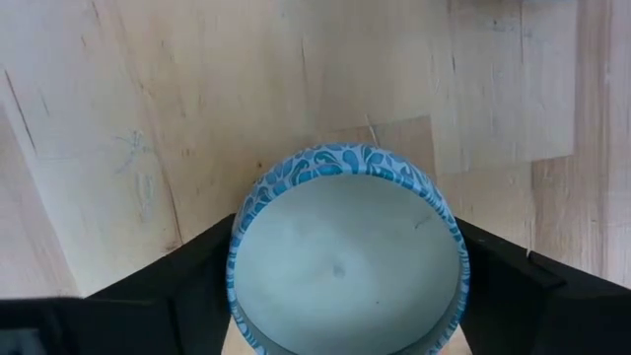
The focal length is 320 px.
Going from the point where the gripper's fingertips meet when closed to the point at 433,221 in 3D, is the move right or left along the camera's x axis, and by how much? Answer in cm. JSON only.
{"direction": "right", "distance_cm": 1.8}

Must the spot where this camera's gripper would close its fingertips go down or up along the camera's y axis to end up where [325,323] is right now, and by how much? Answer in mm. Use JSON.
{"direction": "down", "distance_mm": 22}

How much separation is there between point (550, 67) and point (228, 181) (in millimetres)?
103

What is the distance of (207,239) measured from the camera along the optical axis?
0.084 metres

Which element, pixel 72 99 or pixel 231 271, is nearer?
pixel 231 271

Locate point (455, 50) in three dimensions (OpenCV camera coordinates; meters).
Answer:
(0.041, -0.037, 0.092)

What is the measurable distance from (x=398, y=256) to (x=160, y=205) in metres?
0.078

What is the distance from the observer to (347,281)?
0.281 feet

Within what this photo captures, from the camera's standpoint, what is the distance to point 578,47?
91 millimetres

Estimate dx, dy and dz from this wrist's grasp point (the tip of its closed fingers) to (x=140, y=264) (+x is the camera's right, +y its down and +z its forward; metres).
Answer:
(-0.072, 0.013, 0.004)

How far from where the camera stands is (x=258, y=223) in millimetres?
78

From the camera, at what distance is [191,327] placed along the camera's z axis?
2.69 inches

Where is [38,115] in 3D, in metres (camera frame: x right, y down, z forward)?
(-0.086, -0.019, 0.100)

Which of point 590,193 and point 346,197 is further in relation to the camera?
point 590,193

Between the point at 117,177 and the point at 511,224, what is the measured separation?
131 mm

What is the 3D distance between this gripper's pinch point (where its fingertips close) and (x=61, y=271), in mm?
103

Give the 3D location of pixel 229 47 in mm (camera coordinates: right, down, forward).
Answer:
(-24, -38, 93)

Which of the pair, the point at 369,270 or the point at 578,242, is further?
the point at 578,242

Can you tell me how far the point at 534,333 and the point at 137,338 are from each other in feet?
0.241

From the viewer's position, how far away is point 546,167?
0.100 m

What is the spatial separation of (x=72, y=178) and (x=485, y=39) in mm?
136

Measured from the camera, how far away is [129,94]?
97mm

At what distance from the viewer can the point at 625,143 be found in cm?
9.8

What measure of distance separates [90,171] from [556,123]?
0.148 meters

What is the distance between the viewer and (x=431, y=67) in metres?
0.094
